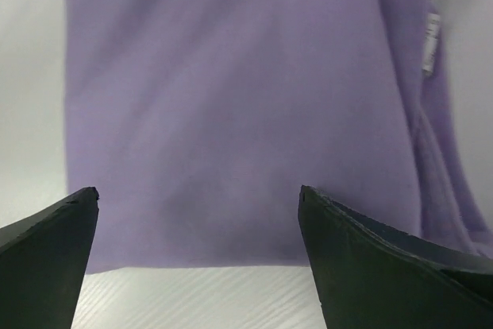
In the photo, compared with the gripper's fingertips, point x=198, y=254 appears lower.
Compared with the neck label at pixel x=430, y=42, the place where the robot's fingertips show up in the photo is lower.
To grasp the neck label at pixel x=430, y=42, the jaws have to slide right.
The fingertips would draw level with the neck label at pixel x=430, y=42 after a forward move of 6.2 cm.
